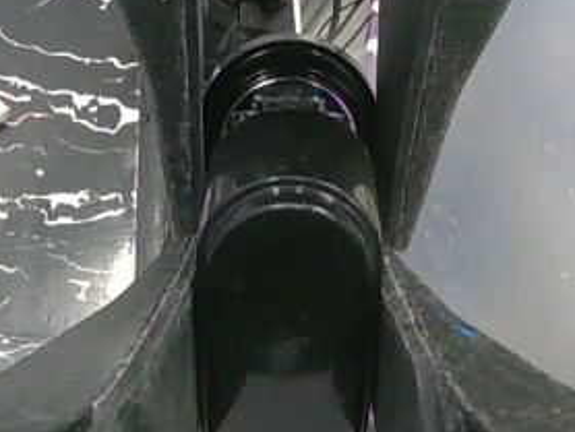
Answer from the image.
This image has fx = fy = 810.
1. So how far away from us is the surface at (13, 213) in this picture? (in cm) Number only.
43.1
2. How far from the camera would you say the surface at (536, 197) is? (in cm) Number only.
58.5
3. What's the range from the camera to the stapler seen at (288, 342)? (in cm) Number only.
12.7
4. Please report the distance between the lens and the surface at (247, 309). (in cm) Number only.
12.4
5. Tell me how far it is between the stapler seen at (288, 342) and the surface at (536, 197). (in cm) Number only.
49.3
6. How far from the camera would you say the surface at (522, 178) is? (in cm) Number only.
58.6
